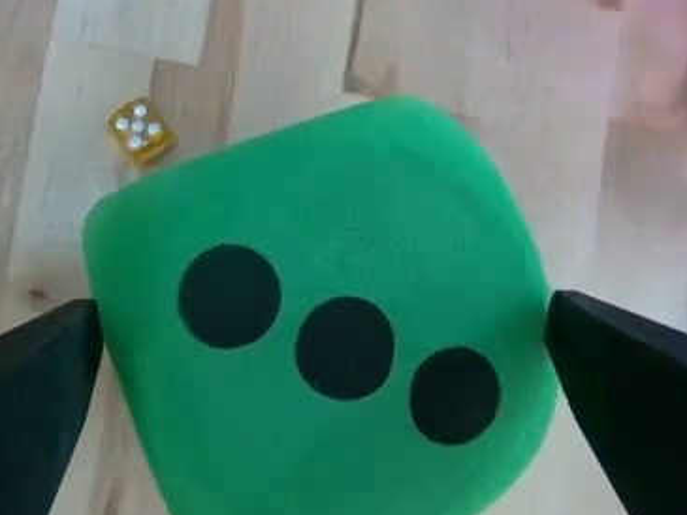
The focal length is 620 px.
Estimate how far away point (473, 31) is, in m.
0.194
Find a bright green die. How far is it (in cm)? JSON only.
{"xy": [322, 344], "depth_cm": 10.3}
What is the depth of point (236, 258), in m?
0.102
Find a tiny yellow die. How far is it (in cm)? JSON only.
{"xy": [136, 130], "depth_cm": 16.9}
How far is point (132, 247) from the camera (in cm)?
10.2
